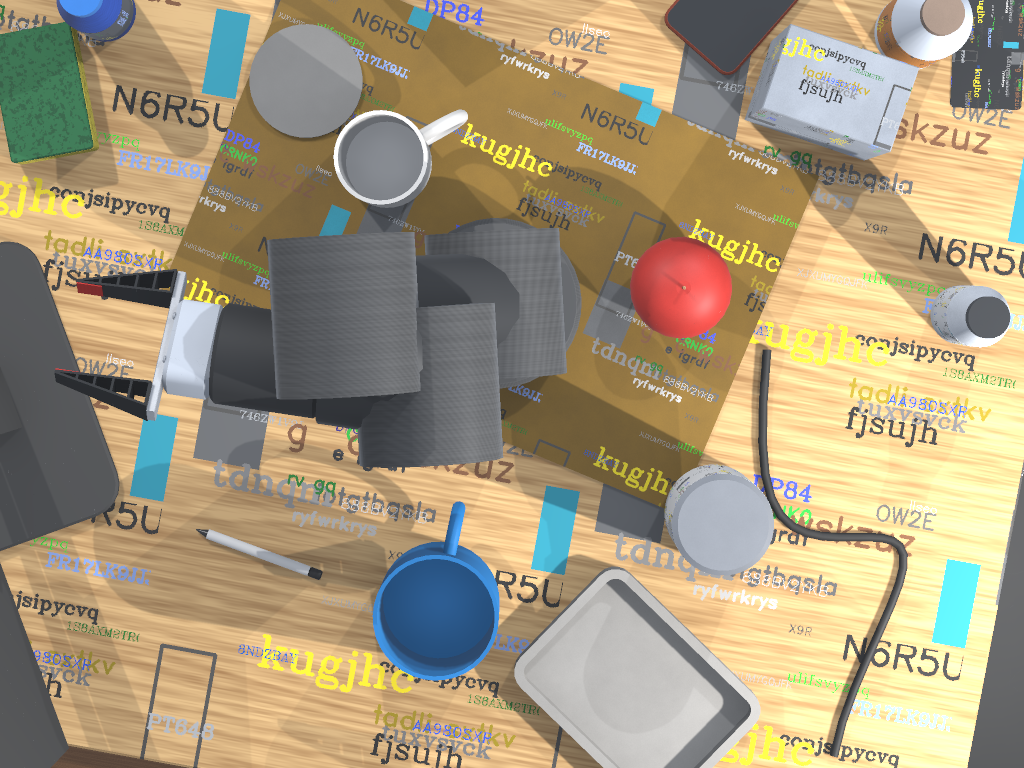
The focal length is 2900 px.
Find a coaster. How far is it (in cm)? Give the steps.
Pixel: (306, 81)
Endpoints: (280, 30), (331, 131)
Apparent span = sqrt((331 - 280)^2 + (131 - 30)^2) = 113 px
Actual span: about 8.5 cm
Distance = focal length * actual span / apparent span = 2900 * 8.5 / 113 = 218.1 cm
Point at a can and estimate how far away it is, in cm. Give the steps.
Pixel: (719, 520)
Endpoints: (682, 555), (754, 484)
Apparent span = sqrt((754 - 682)^2 + (555 - 484)^2) = 101 px
Actual span: about 7.3 cm
Distance = focal length * actual span / apparent span = 2900 * 7.3 / 101 = 209.6 cm
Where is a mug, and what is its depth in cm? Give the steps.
Pixel: (437, 608)
Endpoints: (389, 659), (486, 564)
Apparent span = sqrt((486 - 389)^2 + (659 - 564)^2) = 136 px
Actual span: about 10.1 cm
Distance = focal length * actual span / apparent span = 2900 * 10.1 / 136 = 215.4 cm
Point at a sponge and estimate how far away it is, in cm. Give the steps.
Pixel: (45, 94)
Endpoints: (30, 28), (55, 157)
Apparent span = sqrt((55 - 30)^2 + (157 - 28)^2) = 131 px
Actual span: about 9.8 cm
Distance = focal length * actual span / apparent span = 2900 * 9.8 / 131 = 216.9 cm
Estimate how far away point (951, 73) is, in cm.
219.1
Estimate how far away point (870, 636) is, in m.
2.207
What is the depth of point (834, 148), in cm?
217.4
